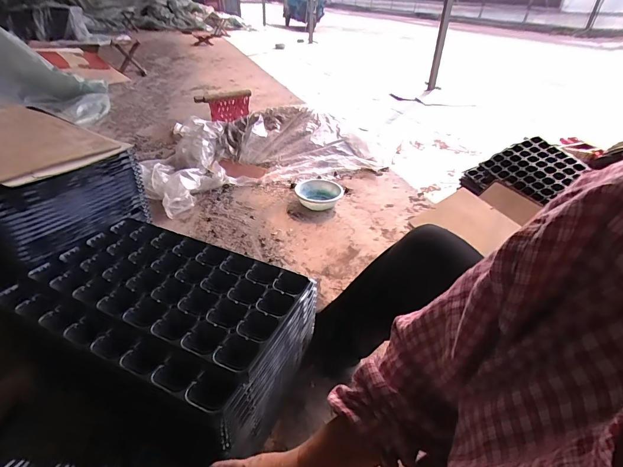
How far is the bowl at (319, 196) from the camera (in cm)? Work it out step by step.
Edge pixels: (294, 192), (344, 192)
True size ~ 21.2 cm
Apparent size = 344 - 294 = 50 px
Focal length ~ 350 px
Distance = focal length * true size / apparent size = 350 * 21.2 / 50 = 148.4 cm
